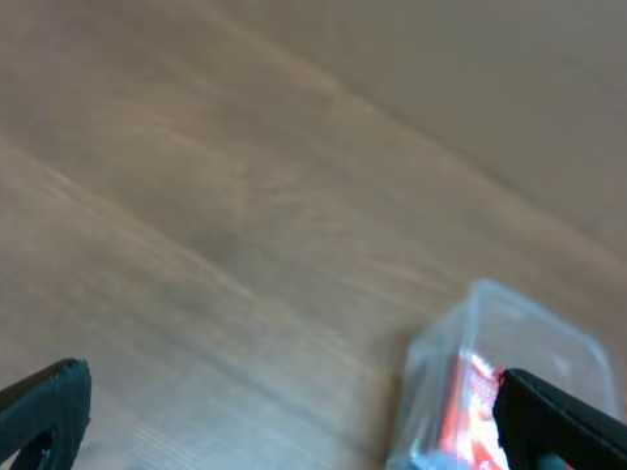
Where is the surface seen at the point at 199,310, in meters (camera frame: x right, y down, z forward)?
(-0.093, 0.061, 0.341)

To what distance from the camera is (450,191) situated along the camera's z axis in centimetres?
56.8

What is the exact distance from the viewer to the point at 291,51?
0.602 metres

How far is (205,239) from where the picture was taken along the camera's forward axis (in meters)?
0.378

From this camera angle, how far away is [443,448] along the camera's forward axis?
28.0 centimetres

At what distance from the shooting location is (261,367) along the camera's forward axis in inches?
13.23

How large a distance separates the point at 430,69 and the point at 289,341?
0.415 meters

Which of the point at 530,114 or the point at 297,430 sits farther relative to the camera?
the point at 530,114

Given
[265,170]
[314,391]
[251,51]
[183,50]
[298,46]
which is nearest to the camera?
[314,391]

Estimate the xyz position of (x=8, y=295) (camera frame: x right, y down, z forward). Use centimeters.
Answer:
(-21.7, 4.3, 28.8)

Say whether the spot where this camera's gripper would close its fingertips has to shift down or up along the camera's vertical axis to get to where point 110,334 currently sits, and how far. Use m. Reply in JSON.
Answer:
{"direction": "down", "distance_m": 0.039}

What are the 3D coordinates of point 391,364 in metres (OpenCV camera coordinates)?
(0.070, 0.117, 0.386)

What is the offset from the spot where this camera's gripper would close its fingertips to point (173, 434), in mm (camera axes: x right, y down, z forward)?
(-91, 103, 190)

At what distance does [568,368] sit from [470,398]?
0.119m

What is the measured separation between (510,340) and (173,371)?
286 millimetres

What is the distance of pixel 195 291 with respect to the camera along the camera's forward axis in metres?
0.348

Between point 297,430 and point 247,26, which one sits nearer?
point 297,430

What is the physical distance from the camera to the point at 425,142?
0.607 metres

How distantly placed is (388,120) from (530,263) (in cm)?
26.6

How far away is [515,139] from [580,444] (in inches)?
23.52

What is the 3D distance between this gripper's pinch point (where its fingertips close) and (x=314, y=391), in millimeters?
265

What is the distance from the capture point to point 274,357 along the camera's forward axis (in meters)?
0.345

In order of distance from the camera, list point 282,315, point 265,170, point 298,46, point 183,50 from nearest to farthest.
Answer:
point 282,315, point 265,170, point 183,50, point 298,46

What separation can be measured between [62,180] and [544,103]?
561mm

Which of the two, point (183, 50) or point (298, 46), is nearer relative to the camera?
point (183, 50)

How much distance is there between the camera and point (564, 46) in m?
0.506

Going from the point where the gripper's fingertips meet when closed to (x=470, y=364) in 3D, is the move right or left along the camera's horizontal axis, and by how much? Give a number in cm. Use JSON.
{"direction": "right", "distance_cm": 12.0}
